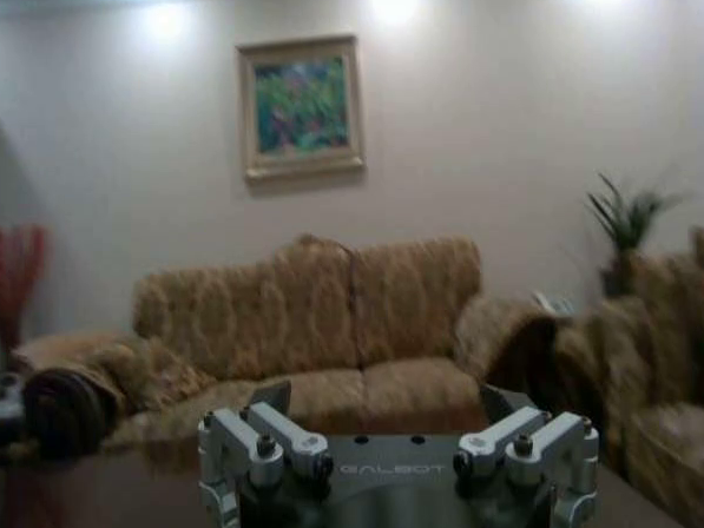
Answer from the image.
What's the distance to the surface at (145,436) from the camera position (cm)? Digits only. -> 156.2
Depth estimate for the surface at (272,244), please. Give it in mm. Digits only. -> 2533
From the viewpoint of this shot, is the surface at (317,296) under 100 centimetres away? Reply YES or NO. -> NO
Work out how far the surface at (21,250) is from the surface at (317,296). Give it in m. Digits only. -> 1.928
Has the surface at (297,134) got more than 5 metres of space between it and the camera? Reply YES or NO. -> NO
